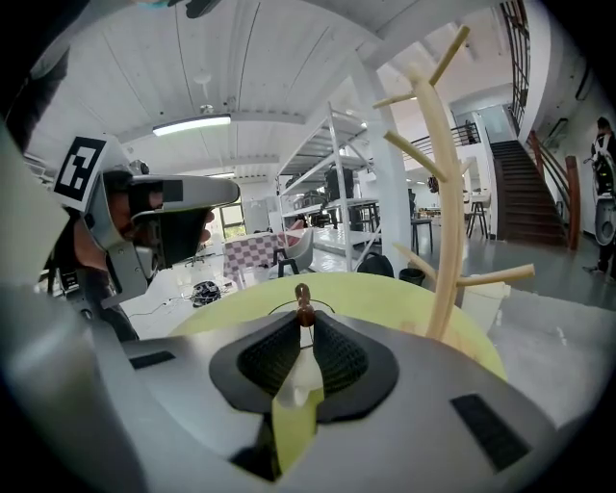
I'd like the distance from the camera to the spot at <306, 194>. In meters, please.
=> 2.080 m
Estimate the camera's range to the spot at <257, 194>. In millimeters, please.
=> 5062 mm
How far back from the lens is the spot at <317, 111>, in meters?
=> 1.872 m
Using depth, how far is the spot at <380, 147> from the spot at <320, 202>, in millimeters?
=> 1047 mm
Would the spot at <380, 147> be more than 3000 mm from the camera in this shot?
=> no
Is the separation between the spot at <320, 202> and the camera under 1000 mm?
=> no
